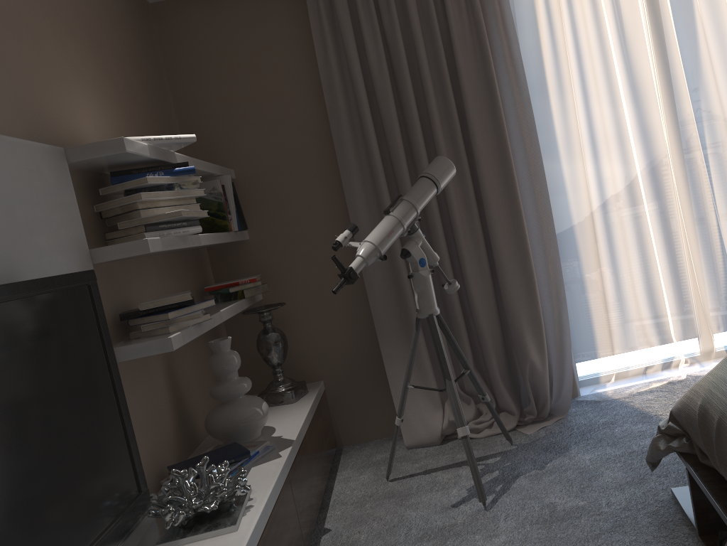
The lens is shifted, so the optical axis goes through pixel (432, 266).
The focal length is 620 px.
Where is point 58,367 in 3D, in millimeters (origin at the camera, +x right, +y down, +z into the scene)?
(-874, 234, 1460)

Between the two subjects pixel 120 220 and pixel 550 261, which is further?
pixel 550 261

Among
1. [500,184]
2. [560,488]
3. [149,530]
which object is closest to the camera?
[149,530]

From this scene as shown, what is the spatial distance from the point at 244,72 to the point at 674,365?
9.13 ft

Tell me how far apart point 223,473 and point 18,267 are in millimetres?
849

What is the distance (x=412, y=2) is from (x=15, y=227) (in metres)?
2.20

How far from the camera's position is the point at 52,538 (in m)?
1.31

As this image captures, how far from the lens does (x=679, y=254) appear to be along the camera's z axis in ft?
11.0

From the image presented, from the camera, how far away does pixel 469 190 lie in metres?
3.21

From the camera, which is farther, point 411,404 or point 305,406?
point 411,404

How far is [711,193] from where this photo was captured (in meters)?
3.35

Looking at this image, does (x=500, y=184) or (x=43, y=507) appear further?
(x=500, y=184)

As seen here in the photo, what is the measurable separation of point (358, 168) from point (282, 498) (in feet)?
5.61

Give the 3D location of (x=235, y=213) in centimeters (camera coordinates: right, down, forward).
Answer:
(-96, -26, 305)

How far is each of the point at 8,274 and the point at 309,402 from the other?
165 cm

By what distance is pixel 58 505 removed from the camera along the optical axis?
136 cm

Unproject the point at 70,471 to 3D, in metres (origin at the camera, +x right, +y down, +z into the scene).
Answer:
(-0.83, 0.47, 1.42)

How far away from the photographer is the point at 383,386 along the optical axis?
3.43 m

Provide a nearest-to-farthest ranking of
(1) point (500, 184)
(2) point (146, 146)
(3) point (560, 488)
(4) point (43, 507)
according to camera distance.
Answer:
1. (4) point (43, 507)
2. (2) point (146, 146)
3. (3) point (560, 488)
4. (1) point (500, 184)

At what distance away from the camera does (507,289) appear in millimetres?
3176

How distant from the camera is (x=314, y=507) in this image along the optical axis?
2.59 meters

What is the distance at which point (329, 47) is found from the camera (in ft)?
10.4

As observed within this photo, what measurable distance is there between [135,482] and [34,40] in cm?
143
